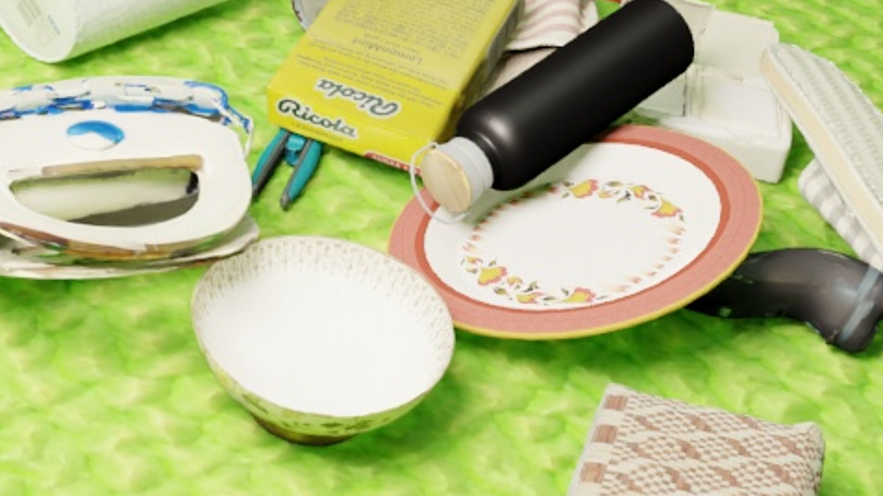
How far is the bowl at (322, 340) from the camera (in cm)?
92.6
